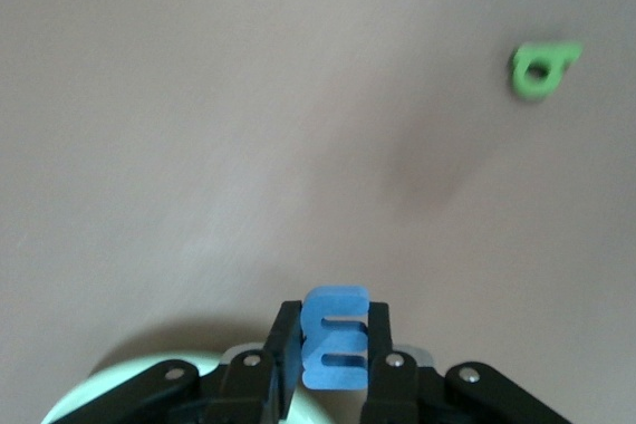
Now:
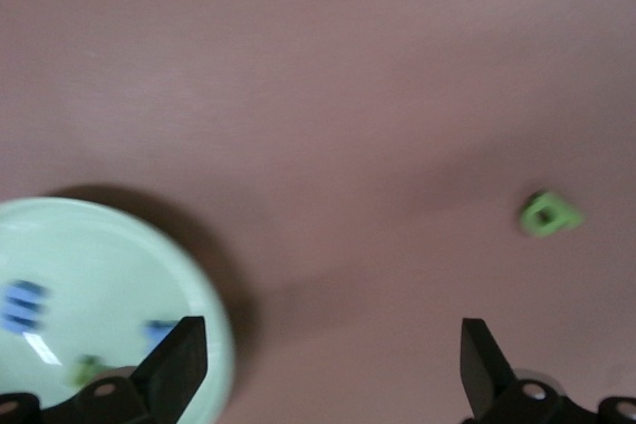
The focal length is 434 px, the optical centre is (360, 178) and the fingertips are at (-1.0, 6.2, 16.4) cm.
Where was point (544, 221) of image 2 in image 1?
[543, 74]
